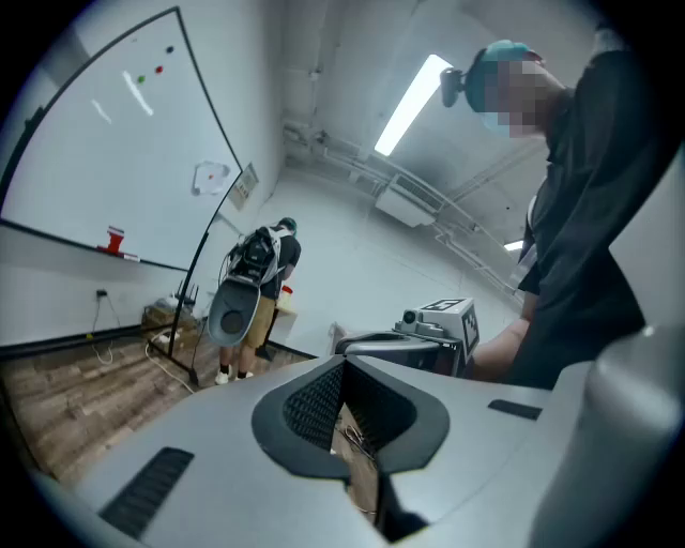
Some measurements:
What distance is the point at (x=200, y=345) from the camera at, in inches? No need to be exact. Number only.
55

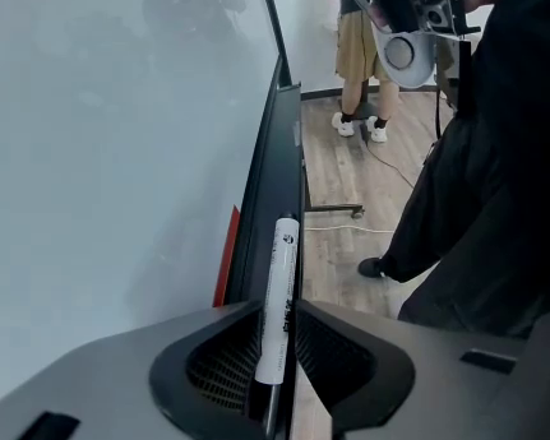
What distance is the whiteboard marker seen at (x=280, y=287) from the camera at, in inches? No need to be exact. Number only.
5

